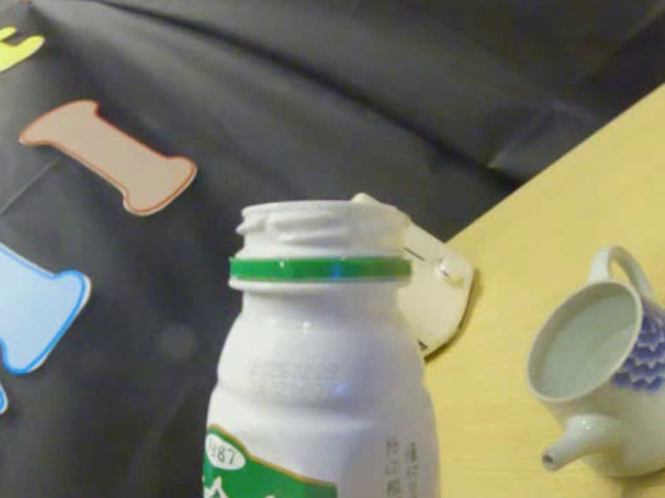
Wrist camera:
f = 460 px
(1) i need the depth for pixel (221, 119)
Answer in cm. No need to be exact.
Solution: 73
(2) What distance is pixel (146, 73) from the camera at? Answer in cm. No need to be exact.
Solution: 74
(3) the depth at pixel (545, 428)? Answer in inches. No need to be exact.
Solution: 9
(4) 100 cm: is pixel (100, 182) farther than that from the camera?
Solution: no
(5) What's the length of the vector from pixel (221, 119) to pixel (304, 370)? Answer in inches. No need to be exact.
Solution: 29
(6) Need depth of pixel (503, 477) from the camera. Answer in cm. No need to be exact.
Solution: 23
